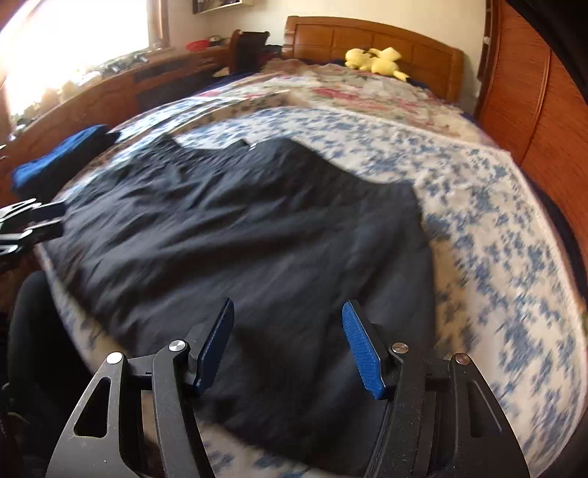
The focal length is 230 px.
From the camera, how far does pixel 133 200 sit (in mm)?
239

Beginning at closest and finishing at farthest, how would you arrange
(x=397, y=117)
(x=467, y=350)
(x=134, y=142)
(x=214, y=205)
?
(x=467, y=350) < (x=214, y=205) < (x=134, y=142) < (x=397, y=117)

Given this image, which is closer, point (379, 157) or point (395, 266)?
point (395, 266)

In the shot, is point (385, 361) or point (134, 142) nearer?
point (385, 361)

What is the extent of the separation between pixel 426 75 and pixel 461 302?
5.864ft

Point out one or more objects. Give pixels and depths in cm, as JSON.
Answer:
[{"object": "garment", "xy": [239, 239], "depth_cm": 19.9}]

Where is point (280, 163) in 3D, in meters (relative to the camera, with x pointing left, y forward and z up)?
(0.008, 0.278, 0.102)

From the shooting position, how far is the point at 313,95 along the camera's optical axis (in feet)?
2.449

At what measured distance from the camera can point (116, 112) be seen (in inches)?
33.00

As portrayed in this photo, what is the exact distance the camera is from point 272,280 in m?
0.173

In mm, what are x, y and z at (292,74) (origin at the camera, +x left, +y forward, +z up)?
(-30, 1112, 1042)

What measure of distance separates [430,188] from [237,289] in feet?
1.200

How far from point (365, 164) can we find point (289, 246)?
0.272 metres

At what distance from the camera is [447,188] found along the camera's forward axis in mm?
341

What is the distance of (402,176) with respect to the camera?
0.359m

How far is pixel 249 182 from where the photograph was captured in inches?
10.51

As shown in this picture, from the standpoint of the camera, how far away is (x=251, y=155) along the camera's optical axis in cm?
29.6

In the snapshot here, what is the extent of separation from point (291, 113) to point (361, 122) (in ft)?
0.658
